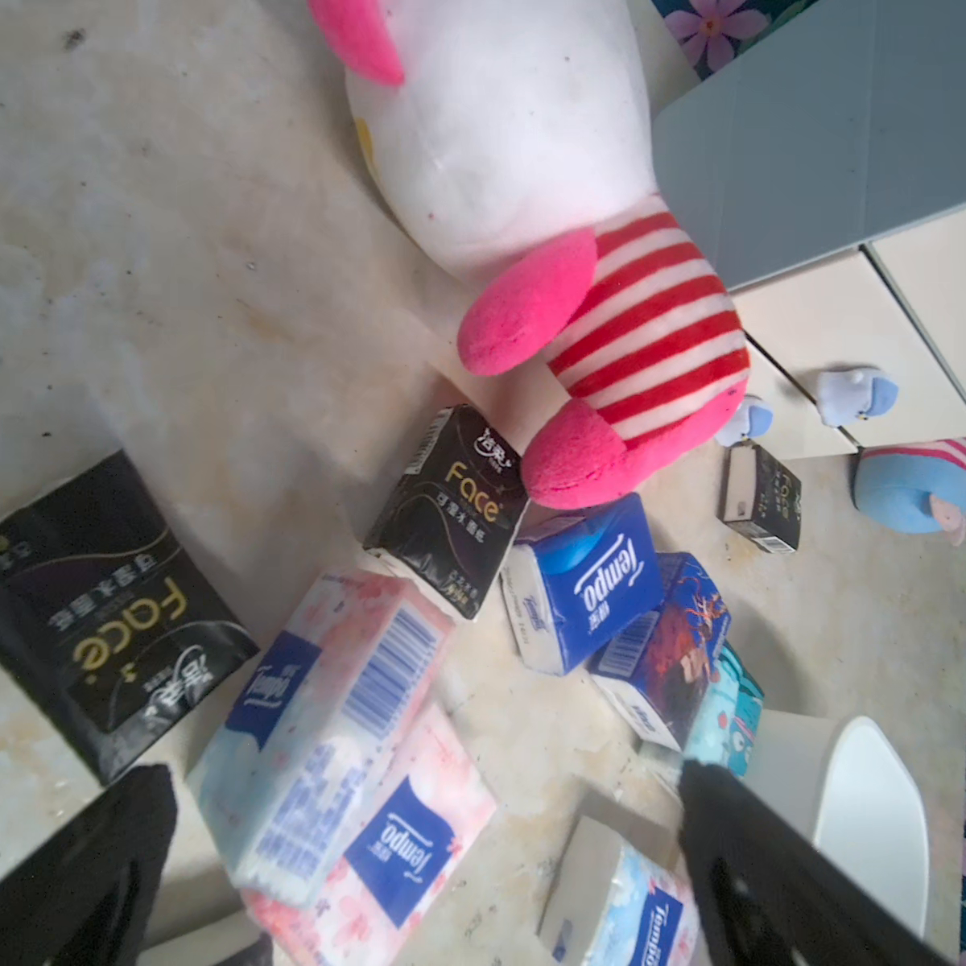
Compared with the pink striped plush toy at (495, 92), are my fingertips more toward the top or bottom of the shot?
The fingertips are closer to the bottom edge than the pink striped plush toy at (495, 92).

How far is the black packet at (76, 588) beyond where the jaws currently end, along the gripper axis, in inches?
Around 1.7 inches to go.

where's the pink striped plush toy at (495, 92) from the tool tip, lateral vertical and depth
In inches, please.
That's 0.6 inches to the right, 4.4 inches up and 4.5 inches forward.

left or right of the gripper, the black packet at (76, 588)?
Left, no doubt.

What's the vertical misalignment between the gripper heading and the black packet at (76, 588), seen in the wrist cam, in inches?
A correction of 0.4 inches up.

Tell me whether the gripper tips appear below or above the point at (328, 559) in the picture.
In the picture, the gripper tips are below the point at (328, 559).

